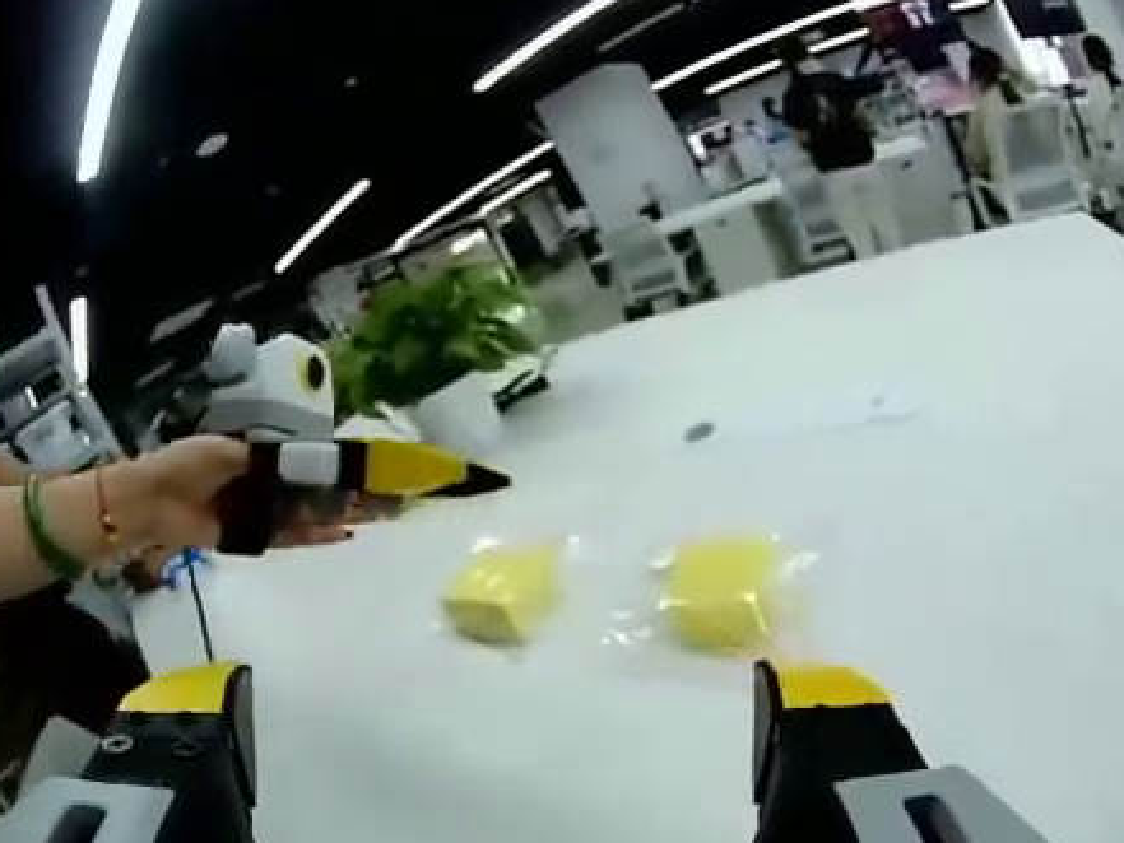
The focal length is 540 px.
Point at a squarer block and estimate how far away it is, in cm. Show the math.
Pixel: (503, 589)
Edge pixels: (444, 594), (562, 594)
Size in the image = 562 − 444 = 118 px
Actual size ≈ 10.2 cm
Depth = focal length × actual size / size in the image = 540 × 10.2 / 118 = 46.7 cm
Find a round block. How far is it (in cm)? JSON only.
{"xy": [722, 589], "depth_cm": 30.7}
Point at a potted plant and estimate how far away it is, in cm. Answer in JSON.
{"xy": [434, 329], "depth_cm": 84.1}
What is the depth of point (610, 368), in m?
0.997
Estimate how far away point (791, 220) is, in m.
2.708
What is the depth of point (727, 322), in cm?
90.6
